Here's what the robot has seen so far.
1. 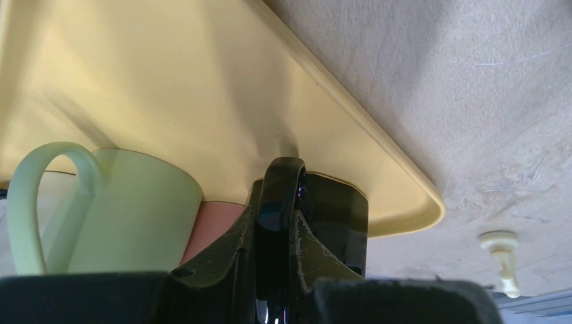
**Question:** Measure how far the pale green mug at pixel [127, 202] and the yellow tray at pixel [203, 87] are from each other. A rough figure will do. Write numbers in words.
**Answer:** eighty-seven millimetres

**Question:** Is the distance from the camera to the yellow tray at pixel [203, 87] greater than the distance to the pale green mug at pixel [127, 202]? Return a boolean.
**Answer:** false

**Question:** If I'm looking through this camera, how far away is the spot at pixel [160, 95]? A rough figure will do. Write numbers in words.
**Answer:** one hundred thirty-three millimetres

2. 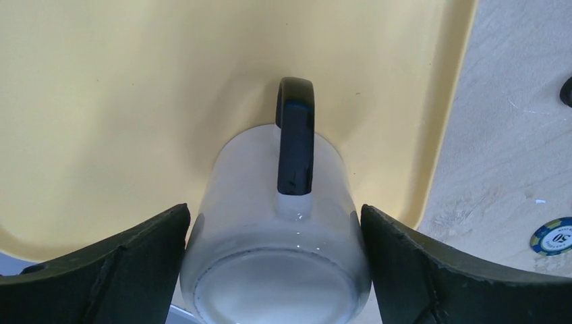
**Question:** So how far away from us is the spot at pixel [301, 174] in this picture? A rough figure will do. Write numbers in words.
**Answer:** one hundred two millimetres

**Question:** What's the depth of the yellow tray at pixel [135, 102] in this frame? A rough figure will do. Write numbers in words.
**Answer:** one hundred sixty-two millimetres

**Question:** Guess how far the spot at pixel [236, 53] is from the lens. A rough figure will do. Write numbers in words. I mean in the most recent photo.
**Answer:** one hundred fifty millimetres

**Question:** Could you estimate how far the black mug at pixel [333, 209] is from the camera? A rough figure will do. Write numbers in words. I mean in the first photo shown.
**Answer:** one hundred sixty-two millimetres

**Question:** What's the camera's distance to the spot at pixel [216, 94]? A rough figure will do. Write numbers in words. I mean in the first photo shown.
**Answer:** one hundred twenty-eight millimetres

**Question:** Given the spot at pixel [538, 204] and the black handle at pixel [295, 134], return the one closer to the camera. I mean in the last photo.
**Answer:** the black handle at pixel [295, 134]

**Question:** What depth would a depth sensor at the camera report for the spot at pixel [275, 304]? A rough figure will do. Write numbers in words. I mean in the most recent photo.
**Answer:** one hundred ten millimetres

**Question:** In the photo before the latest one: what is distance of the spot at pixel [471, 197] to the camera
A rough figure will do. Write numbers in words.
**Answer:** one hundred seventy-five millimetres

